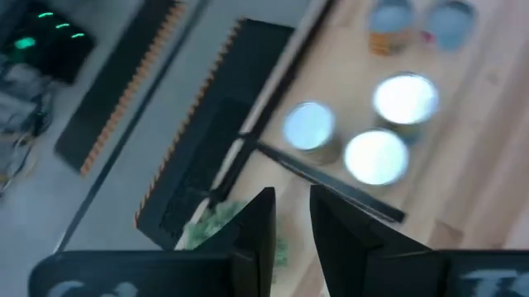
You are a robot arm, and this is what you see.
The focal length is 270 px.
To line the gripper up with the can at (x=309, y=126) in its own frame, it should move 4.3 centimeters right and 3.3 centimeters down.
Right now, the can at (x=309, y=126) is 24.4 centimeters from the gripper tips.
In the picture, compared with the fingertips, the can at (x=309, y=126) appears higher.
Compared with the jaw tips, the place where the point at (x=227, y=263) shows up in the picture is lower.
